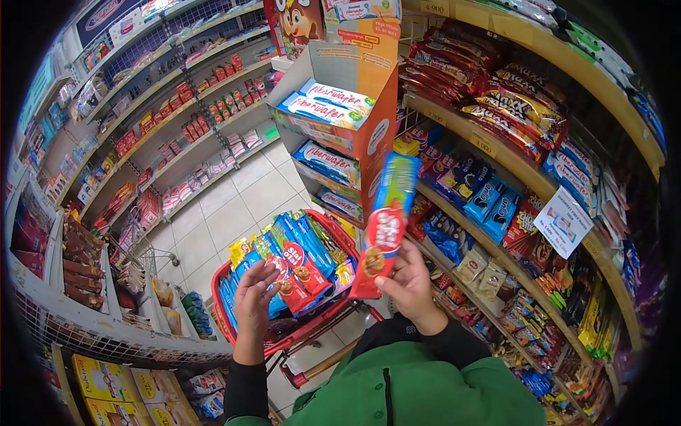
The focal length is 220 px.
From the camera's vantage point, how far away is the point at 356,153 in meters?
0.249

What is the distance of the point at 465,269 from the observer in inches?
22.52

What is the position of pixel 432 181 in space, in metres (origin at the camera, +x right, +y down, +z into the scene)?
(0.218, -0.081, 0.483)

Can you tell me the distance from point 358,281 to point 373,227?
0.071 metres

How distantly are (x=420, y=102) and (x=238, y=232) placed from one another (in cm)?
141.3

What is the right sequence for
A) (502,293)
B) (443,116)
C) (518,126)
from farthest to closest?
1. (502,293)
2. (443,116)
3. (518,126)

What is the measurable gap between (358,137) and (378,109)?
1.62 inches

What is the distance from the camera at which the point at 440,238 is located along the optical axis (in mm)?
575

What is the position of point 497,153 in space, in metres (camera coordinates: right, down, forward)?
(0.257, -0.102, 0.279)

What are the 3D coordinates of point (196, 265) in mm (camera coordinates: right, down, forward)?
(-1011, 345, 1259)

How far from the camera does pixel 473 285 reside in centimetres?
57.0

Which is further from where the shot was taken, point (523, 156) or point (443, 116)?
point (443, 116)

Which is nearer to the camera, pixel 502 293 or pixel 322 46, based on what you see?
pixel 322 46

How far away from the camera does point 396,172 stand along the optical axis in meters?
0.258

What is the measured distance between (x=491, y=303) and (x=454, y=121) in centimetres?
55.4

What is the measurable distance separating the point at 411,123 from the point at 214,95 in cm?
168.6

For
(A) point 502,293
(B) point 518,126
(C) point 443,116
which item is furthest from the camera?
(A) point 502,293

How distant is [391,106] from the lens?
0.256 meters

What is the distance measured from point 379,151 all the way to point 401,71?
0.195 m

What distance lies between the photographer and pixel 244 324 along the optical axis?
26.8 centimetres

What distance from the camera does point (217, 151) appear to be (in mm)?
1708

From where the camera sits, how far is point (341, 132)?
0.229 m
